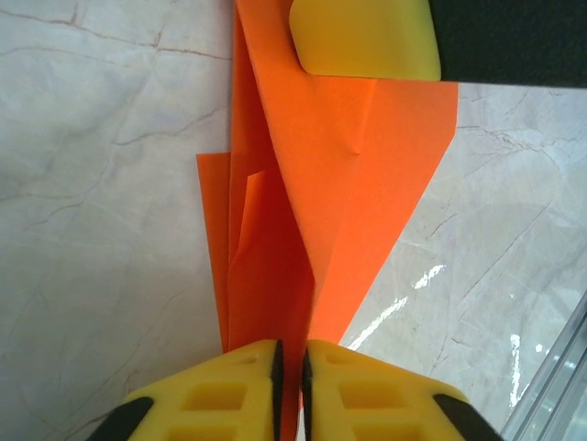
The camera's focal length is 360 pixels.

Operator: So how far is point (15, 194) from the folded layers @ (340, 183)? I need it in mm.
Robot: 75 mm
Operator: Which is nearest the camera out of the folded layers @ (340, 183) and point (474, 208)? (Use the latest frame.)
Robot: The folded layers @ (340, 183)
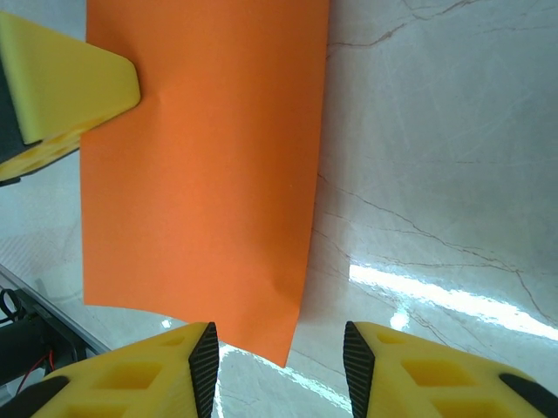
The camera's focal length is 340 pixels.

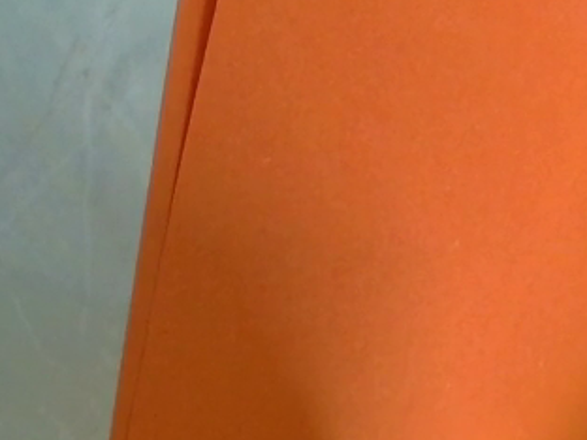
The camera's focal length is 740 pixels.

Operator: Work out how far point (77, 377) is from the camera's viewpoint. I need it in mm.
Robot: 65 mm
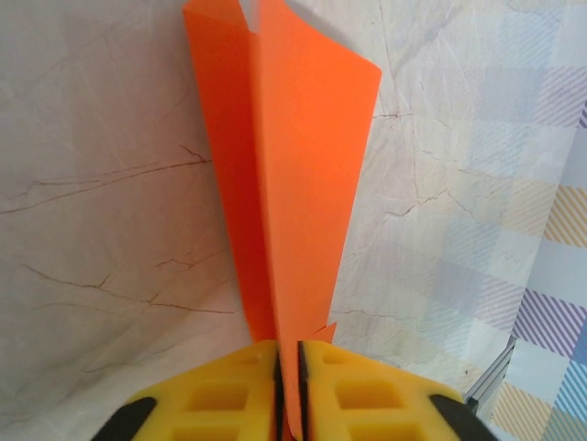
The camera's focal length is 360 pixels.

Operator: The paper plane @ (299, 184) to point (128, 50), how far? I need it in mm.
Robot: 63 mm
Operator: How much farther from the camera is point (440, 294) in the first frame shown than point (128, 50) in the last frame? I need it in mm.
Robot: 69 mm
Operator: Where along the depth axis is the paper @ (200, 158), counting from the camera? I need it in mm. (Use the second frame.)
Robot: 127 mm
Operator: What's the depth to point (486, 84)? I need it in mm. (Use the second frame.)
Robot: 103 mm
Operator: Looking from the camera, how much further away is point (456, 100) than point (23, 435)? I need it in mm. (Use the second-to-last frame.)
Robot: 25 mm
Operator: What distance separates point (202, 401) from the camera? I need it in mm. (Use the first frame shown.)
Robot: 69 mm
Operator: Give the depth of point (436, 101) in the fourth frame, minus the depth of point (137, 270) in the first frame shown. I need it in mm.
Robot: 103 mm
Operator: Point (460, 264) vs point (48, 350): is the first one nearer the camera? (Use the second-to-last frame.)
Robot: No
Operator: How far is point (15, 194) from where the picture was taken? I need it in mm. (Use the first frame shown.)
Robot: 62 mm
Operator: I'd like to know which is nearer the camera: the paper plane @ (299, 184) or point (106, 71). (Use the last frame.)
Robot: Point (106, 71)
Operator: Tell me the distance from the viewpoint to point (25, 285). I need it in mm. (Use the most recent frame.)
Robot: 73 mm
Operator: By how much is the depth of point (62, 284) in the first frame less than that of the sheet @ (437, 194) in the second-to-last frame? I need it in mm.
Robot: 22 mm
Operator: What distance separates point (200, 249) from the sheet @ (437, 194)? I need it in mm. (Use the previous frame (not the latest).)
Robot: 33 mm
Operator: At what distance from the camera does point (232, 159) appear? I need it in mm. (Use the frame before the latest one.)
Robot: 70 mm
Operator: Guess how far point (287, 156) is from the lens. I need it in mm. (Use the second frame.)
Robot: 129 mm
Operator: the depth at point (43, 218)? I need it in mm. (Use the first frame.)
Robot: 64 mm
